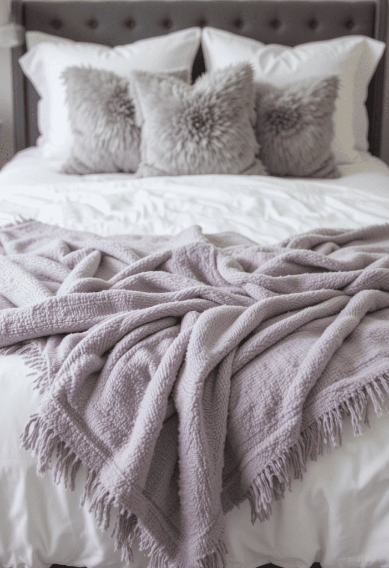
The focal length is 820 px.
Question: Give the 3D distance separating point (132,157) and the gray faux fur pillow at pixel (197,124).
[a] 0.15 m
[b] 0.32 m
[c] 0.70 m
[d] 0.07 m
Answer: b

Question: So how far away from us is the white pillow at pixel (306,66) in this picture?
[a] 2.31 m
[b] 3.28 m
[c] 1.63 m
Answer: b

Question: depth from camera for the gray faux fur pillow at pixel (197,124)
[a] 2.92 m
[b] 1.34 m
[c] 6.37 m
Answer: a

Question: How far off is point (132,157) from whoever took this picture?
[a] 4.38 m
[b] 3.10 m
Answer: b

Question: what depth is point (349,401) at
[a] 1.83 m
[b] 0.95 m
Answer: a

